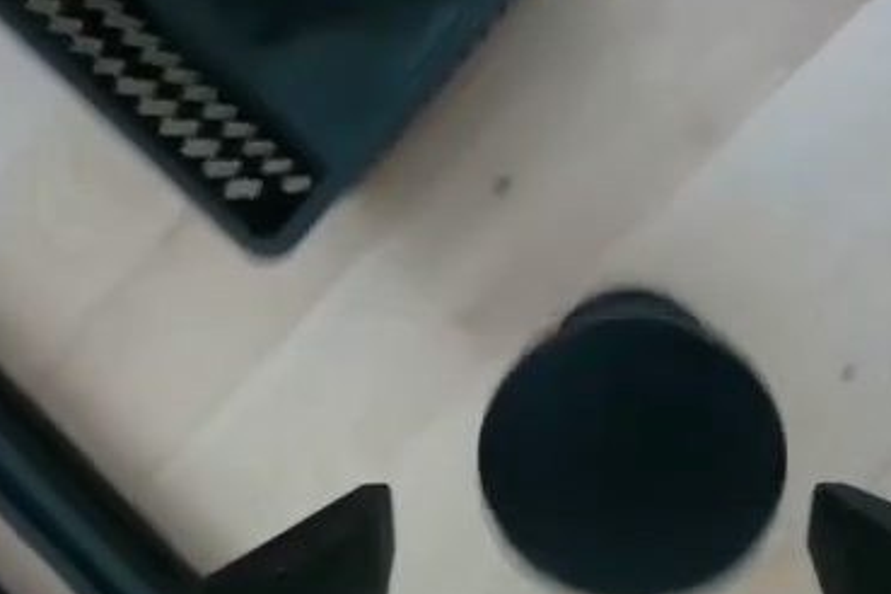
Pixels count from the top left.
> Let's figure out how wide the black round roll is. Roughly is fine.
About 4 cm, judging by the image.
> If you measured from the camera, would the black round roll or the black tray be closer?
Should be the black round roll.
